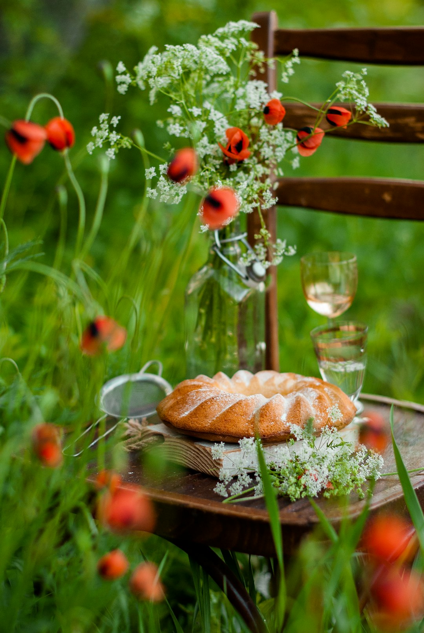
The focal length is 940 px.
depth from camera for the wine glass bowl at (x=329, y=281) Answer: 1226 mm.
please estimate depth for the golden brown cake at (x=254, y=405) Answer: 1014 mm.
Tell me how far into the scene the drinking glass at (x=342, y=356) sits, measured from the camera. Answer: 1136 mm.
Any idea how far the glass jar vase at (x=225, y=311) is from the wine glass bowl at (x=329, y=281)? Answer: 143 mm.
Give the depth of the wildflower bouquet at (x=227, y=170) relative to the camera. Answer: 1161 mm.
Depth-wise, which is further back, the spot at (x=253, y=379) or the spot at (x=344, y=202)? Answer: The spot at (x=344, y=202).
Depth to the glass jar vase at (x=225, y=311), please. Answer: 1202 mm.
